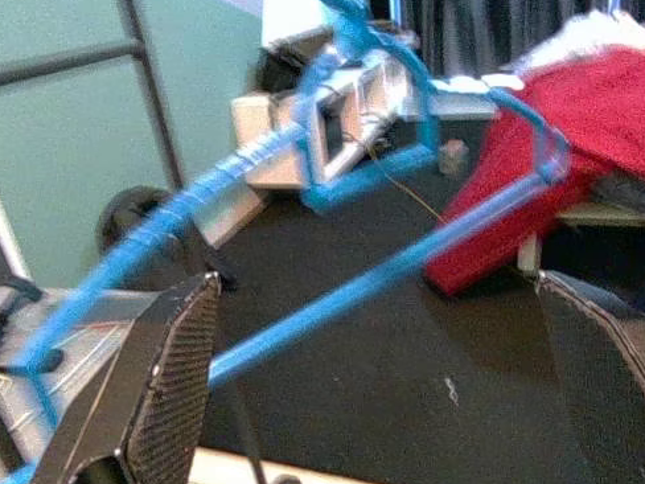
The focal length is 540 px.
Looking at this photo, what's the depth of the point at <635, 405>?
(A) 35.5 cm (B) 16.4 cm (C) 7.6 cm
C
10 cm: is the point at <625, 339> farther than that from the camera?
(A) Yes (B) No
B
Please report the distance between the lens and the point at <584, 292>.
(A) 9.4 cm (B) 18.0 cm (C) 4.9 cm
A
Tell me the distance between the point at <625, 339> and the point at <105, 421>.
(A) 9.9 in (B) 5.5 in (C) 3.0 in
C
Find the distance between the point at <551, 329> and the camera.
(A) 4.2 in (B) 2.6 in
A
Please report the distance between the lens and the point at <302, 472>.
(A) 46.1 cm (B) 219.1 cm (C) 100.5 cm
C
